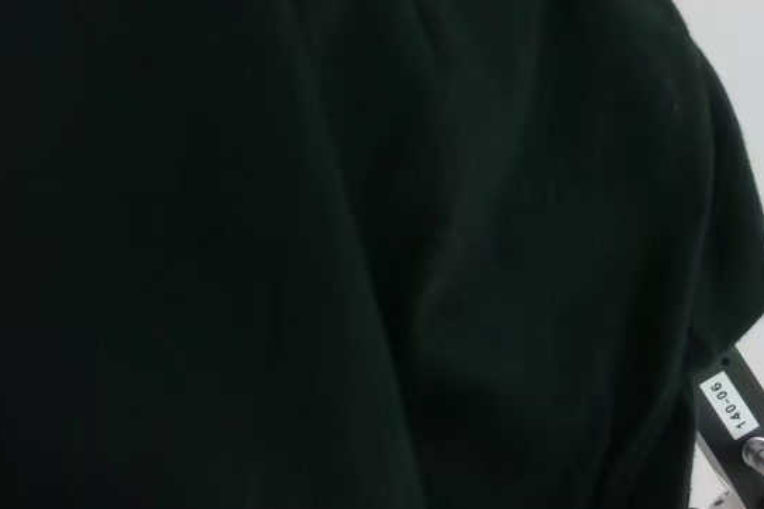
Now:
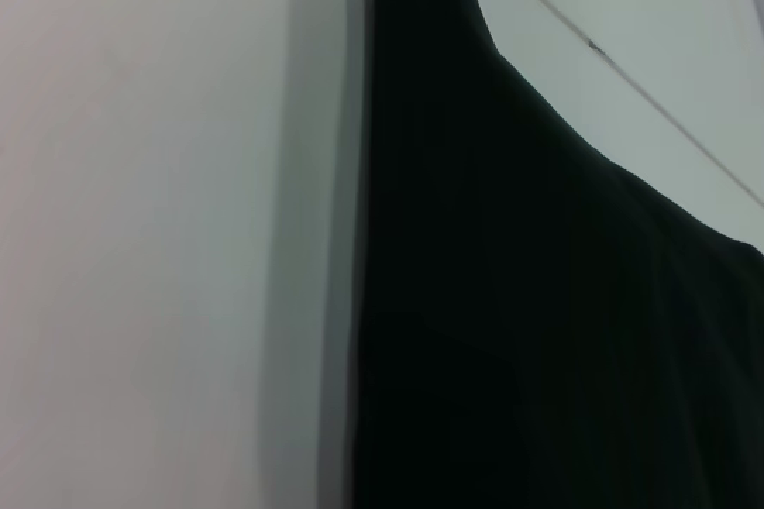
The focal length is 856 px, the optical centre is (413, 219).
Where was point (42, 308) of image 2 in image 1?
out of view
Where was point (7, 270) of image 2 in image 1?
out of view
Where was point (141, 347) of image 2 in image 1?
out of view
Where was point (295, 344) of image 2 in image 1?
out of view
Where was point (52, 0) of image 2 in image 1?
out of view
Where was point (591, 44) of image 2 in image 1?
out of view
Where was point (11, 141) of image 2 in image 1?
out of view
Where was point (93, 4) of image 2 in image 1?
out of view
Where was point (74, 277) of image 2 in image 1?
out of view
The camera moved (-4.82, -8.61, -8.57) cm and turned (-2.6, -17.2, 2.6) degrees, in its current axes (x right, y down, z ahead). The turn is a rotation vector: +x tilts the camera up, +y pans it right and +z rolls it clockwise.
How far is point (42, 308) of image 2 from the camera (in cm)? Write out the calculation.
Same point in image 1: out of view, so can't triangulate
Estimated depth: about 15.2 cm
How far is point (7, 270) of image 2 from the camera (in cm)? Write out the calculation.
Same point in image 1: out of view, so can't triangulate
Estimated depth: about 14.9 cm
